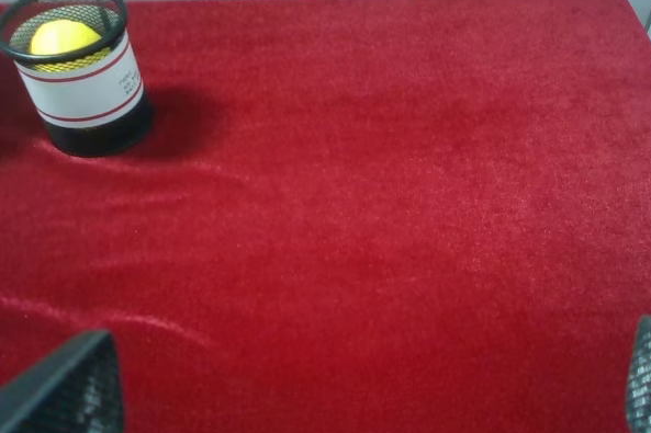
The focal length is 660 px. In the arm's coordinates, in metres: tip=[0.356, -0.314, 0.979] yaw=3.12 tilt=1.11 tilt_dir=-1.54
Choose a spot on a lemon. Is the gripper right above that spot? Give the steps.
Lemon: at (64, 37)
Spot straight below the gripper: below the image
Offset right in the image ≈ -0.217 m
Offset up in the image ≈ 0.338 m
Image right, in the arm's axes = (cos(yaw), sin(yaw)) = (cos(3.12), sin(3.12)) = (-1.000, 0.022)
Image up, in the arm's axes = (-sin(yaw), cos(yaw)) = (-0.022, -1.000)
Move = offset right * image right + offset up * image up = -0.217 * (-1.000, 0.022) + 0.338 * (-0.022, -1.000) = (0.210, -0.343) m
Target = tip + move = (0.356, -0.314) + (0.210, -0.343) = (0.566, -0.657) m
Distance to move = sqrt(0.210^2 + (-0.343)^2) = 0.402 m
Lined up (within 0.02 m)? 0.402 >= 0.02, so no
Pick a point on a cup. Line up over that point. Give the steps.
Cup: at (82, 89)
Spot straight below the gripper: below the image
Offset right in the image ≈ -0.203 m
Offset up in the image ≈ 0.305 m
Image right, in the arm's axes = (cos(yaw), sin(yaw)) = (cos(3.12), sin(3.12)) = (-1.000, 0.022)
Image up, in the arm's axes = (-sin(yaw), cos(yaw)) = (-0.022, -1.000)
Move = offset right * image right + offset up * image up = -0.203 * (-1.000, 0.022) + 0.305 * (-0.022, -1.000) = (0.196, -0.309) m
Target = tip + move = (0.356, -0.314) + (0.196, -0.309) = (0.552, -0.623) m
Distance to move = sqrt(0.196^2 + (-0.309)^2) = 0.366 m
Lined up already (within 0.02 m)? 0.366 >= 0.02, so no
